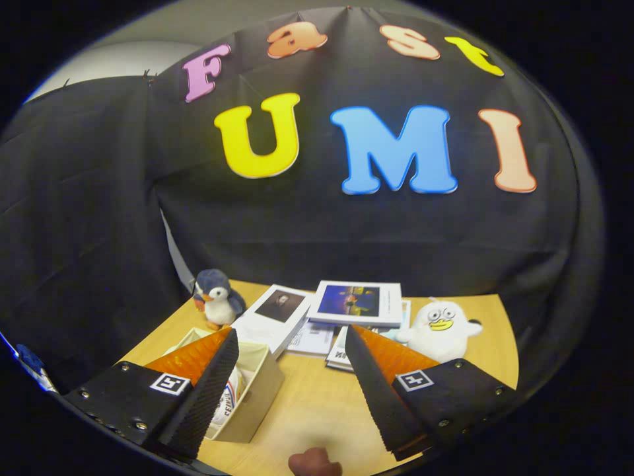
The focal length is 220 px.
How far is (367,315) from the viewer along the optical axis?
1.661ft

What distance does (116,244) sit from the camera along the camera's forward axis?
0.71 metres

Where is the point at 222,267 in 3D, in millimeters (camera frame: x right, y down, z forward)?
(-456, 163, 975)

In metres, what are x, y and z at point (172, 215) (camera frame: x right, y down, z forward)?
(-0.749, -0.143, 0.945)

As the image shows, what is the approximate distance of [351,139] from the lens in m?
0.59

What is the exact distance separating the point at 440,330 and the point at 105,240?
1289 mm

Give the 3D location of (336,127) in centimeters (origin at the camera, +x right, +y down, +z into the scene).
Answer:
(7.0, -39.3, 59.2)

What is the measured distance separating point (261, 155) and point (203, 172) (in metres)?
0.30

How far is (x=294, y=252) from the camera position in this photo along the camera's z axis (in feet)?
2.71

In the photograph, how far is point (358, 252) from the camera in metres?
0.74

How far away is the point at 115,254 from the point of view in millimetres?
703

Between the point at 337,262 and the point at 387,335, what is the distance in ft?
1.26

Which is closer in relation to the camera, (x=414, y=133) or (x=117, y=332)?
(x=414, y=133)

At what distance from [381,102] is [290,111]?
297mm

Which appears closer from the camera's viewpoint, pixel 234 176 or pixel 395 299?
pixel 395 299

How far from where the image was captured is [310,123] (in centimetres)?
61.1

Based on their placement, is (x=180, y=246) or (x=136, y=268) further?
(x=180, y=246)

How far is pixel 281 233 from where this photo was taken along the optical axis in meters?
0.81

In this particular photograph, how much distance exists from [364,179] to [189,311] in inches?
32.65

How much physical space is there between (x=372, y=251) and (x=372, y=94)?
597 mm

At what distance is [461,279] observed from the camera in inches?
25.18
